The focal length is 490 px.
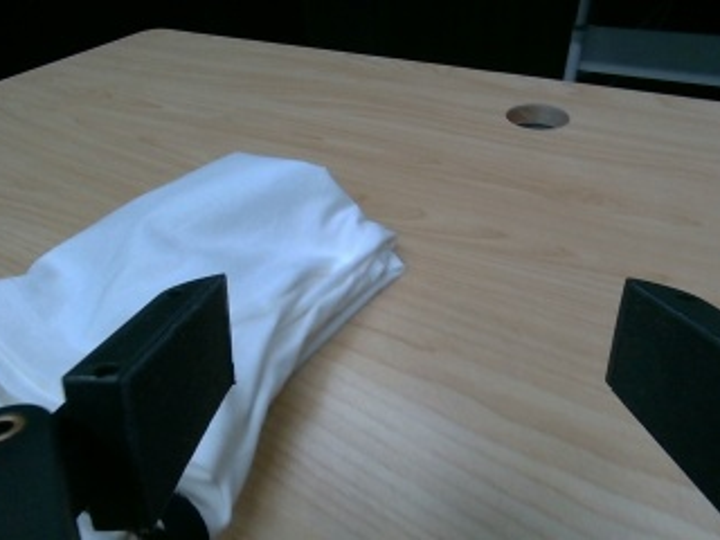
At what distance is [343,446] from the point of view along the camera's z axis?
7.34 inches

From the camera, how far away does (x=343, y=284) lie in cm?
22.9

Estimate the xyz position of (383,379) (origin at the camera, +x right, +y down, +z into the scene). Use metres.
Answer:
(0.010, 0.046, 0.208)

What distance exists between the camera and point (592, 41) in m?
1.615

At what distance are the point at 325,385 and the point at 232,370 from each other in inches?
4.45

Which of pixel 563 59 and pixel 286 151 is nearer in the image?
pixel 286 151

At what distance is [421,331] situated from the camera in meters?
0.227

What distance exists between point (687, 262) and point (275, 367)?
217 mm

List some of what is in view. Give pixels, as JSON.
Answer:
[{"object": "garment", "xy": [181, 271]}]

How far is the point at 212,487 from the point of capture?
149 mm

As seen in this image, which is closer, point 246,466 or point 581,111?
point 246,466

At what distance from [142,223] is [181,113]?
0.242m

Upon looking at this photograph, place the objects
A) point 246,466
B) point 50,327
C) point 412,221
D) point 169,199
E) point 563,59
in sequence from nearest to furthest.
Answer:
point 246,466
point 50,327
point 169,199
point 412,221
point 563,59

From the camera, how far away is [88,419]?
64mm

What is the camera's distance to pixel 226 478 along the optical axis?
157 mm

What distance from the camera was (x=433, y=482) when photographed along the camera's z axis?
173 mm

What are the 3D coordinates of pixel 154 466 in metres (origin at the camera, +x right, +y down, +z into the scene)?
(-0.029, 0.028, 0.070)

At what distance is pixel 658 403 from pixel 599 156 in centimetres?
29.6
